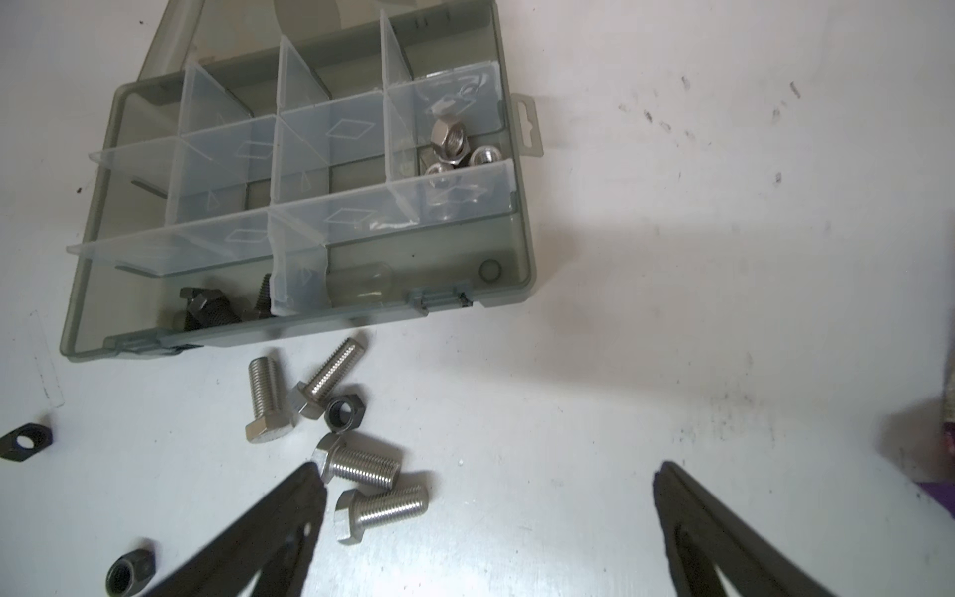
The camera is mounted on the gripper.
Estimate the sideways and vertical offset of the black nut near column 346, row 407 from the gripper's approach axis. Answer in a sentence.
To line the gripper up with the black nut near column 346, row 407 in its own frame, it should move 93 mm left and 75 mm down.
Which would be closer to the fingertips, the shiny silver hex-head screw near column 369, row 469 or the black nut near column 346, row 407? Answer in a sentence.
The jaws are nearer to one of the shiny silver hex-head screw near column 369, row 469 and the black nut near column 346, row 407, namely the shiny silver hex-head screw.
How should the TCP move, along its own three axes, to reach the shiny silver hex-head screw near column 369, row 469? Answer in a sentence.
In the end effector's own frame, reaching the shiny silver hex-head screw near column 369, row 469 takes a move of 70 mm left, 89 mm down and 73 mm forward.
